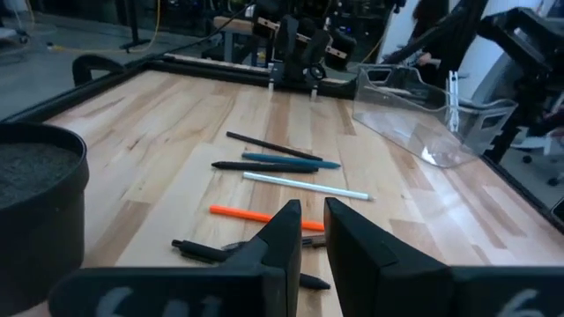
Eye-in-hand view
Question: If you stood facing the lens, would the black pen at (195, 251) be on your right compared to the orange pencil at (314, 225)?
Answer: yes

Question: If the two objects switched spots, which would shift right in the camera's view, the black pen at (195, 251) or the white stick at (363, 196)?
Answer: the black pen

Question: Would it be accurate to say the white stick at (363, 196) is farther from the camera than the black pen at (195, 251)?
Answer: yes

